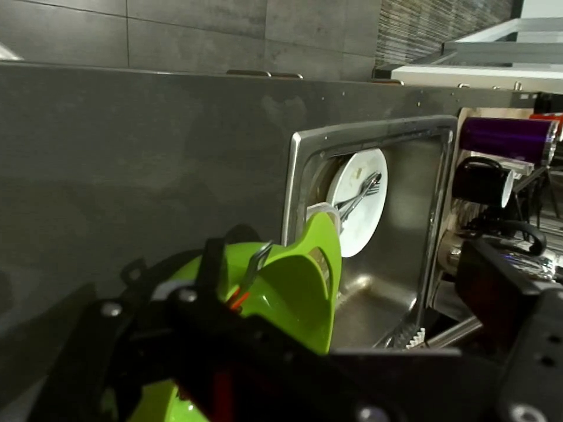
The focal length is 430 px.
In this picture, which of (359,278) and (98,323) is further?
(359,278)

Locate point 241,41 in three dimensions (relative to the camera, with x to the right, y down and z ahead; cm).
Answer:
(-13.8, -57.8, 146.5)

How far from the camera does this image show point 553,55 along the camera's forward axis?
2.749m

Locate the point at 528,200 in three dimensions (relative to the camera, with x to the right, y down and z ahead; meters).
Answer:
(0.608, -0.027, 1.088)

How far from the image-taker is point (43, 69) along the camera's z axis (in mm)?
222

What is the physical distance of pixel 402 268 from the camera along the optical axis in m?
0.926

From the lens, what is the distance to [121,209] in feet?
0.924

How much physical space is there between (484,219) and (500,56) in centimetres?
237.6

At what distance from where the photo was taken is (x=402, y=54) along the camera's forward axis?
103.61 inches

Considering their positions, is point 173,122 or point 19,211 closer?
point 19,211

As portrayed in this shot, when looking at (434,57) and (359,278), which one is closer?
(359,278)

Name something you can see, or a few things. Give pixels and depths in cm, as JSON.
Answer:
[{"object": "green bowl", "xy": [294, 286], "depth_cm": 36.2}]

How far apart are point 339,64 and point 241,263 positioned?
1959mm

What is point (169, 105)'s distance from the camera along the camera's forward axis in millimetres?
291

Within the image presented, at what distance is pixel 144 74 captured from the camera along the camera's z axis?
10.68 inches

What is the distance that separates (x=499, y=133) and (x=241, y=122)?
68.1cm

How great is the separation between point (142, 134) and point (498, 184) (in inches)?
31.53

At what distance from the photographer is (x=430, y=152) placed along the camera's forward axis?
85.2cm
